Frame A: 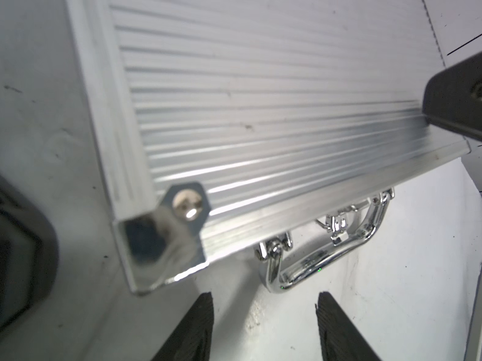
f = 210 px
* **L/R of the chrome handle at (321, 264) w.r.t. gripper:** Right.
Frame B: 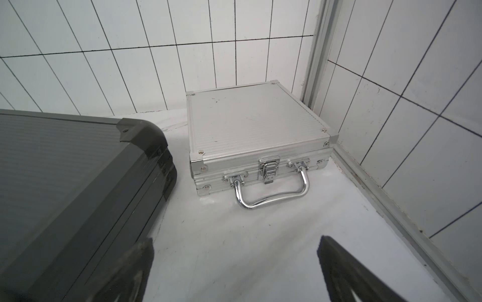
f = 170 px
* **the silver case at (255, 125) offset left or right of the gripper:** Right by 27 mm.
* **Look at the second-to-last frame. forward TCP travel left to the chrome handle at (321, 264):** 37 mm.
